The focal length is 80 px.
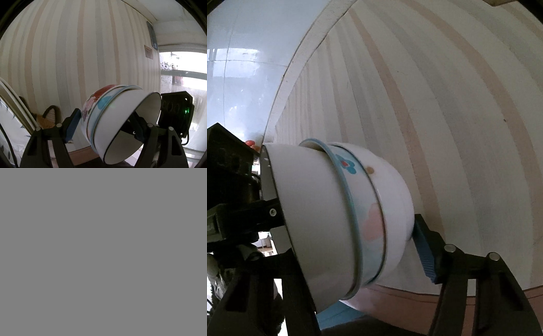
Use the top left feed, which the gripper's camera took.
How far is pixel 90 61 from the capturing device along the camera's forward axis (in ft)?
0.461

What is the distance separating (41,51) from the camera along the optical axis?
90 millimetres

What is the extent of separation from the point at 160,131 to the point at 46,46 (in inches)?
7.63

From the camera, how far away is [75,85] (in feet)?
0.434

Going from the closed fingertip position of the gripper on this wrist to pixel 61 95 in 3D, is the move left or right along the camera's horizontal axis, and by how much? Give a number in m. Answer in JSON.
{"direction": "left", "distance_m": 0.068}

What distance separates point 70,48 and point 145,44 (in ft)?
0.915

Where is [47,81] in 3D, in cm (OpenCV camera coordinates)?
(-8.5, -1.0, 10.6)

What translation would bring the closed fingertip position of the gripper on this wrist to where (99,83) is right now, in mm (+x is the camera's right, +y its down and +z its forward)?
(-5, -45, 27)

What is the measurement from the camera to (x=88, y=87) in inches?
5.76

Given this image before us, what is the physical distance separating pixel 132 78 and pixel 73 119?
0.189m

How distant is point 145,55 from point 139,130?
0.268m

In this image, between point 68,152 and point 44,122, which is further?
point 68,152

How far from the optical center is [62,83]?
0.120 meters

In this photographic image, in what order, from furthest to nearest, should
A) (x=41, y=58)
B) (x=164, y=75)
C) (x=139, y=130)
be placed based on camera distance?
(x=164, y=75) > (x=41, y=58) > (x=139, y=130)

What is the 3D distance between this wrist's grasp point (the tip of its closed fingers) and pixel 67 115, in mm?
64

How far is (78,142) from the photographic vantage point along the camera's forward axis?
148 mm

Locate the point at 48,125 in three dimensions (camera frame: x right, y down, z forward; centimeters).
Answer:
(-9.4, 6.5, 10.7)

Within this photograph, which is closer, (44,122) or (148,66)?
(44,122)

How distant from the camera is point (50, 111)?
11.2 centimetres

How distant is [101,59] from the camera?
5.99 inches

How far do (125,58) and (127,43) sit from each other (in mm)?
48

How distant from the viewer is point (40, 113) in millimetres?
102

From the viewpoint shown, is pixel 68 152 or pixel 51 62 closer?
pixel 51 62

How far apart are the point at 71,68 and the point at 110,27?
135 millimetres

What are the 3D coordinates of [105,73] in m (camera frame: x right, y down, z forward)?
(0.006, -0.029, 0.162)

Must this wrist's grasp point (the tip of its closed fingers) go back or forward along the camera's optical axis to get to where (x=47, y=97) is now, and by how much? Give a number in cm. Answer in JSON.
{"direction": "back", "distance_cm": 2.3}

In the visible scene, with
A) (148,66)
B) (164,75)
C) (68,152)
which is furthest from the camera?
(164,75)
